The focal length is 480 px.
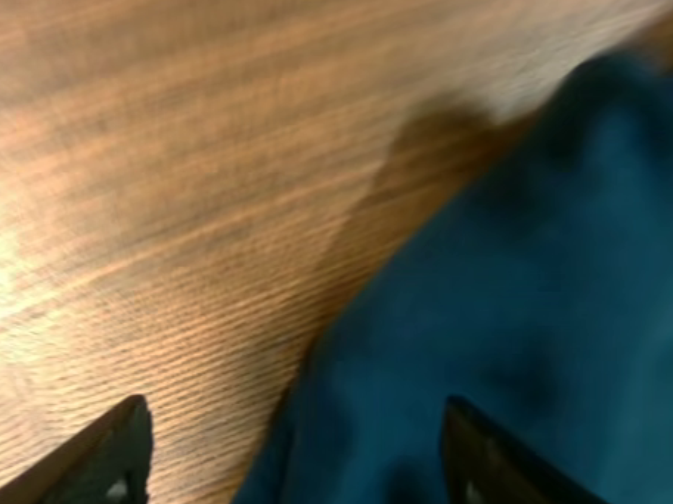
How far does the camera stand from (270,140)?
5.06 inches

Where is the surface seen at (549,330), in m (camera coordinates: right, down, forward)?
(0.054, 0.020, 0.125)

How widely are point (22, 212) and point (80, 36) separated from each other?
4.7 centimetres

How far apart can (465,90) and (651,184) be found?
0.174 ft

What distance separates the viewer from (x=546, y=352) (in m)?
0.126

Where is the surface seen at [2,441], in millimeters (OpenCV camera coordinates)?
(-90, 51, 121)

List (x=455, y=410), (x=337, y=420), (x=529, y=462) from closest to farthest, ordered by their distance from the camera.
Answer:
(x=529, y=462) → (x=455, y=410) → (x=337, y=420)

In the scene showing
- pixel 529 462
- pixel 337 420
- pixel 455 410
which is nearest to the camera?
pixel 529 462

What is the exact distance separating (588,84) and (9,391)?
6.70 inches

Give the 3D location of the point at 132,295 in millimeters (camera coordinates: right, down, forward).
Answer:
(-55, 12, 125)

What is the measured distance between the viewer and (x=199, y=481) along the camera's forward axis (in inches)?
5.30

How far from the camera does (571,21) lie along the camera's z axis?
14.4 cm

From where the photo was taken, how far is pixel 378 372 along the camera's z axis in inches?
4.86

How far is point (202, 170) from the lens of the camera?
0.412 ft

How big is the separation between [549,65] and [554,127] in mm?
30

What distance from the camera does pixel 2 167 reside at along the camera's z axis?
11.4cm

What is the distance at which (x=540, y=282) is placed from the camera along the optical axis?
0.405 ft

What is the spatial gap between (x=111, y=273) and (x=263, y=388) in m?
0.053

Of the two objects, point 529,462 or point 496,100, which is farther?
point 496,100

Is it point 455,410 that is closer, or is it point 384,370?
point 455,410

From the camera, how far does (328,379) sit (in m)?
0.125
